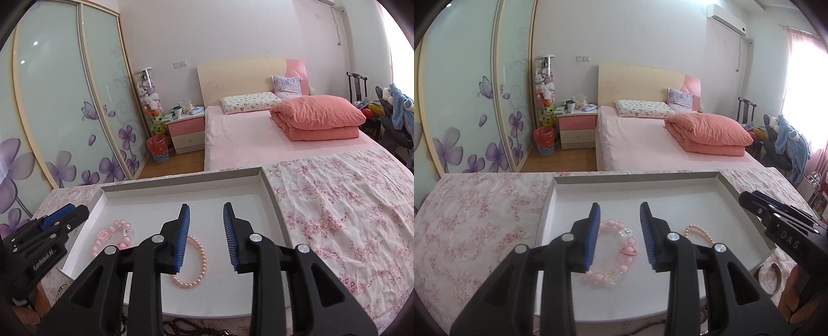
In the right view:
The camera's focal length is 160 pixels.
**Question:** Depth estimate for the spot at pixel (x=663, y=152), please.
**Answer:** 1062 mm

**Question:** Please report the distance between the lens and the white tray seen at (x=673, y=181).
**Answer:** 280 mm

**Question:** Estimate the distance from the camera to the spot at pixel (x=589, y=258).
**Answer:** 68 mm

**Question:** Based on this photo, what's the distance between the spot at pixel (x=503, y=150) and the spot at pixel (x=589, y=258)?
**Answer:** 1521 mm

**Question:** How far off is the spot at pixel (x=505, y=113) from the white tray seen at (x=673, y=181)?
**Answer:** 1515 mm

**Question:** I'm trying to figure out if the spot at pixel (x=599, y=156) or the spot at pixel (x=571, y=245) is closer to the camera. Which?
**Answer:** The spot at pixel (x=571, y=245)

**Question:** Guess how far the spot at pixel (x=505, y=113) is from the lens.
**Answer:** 1116 mm

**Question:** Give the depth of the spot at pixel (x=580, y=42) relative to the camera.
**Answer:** 1457 mm

